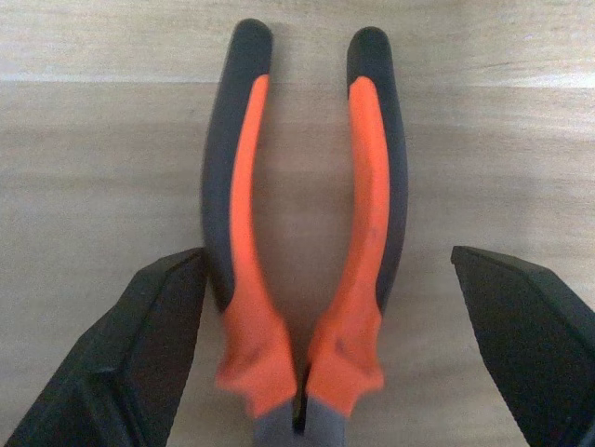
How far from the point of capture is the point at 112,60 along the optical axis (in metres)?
0.12

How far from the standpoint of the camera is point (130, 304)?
6.7 cm

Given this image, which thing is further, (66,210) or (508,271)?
(66,210)

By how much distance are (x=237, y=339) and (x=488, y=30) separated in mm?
131

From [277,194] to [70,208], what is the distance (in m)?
0.06

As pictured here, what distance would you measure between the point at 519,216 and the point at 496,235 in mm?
10

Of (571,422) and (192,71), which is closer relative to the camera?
(571,422)

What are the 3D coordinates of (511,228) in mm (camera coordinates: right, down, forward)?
(70, 1, 116)

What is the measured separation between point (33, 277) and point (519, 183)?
15.2cm

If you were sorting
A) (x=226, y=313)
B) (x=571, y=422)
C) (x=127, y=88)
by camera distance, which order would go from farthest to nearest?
(x=127, y=88) > (x=226, y=313) > (x=571, y=422)

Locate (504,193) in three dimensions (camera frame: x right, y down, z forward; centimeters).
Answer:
(6.9, -1.0, 11.7)

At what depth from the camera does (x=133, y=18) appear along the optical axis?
0.12 m

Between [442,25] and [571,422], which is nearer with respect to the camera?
[571,422]

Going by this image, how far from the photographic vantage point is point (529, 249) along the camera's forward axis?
0.381 ft

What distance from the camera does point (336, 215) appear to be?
110 mm

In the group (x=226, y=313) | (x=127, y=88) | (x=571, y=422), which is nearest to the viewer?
(x=571, y=422)

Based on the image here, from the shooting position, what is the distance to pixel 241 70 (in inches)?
3.93

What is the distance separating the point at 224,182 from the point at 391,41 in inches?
3.03

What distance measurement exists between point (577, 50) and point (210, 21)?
128 millimetres

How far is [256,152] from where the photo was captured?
0.11m

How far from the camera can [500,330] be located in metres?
0.08

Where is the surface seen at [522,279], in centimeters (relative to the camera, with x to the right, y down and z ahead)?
(4.6, 1.1, 7.3)

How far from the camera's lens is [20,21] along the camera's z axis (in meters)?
0.11
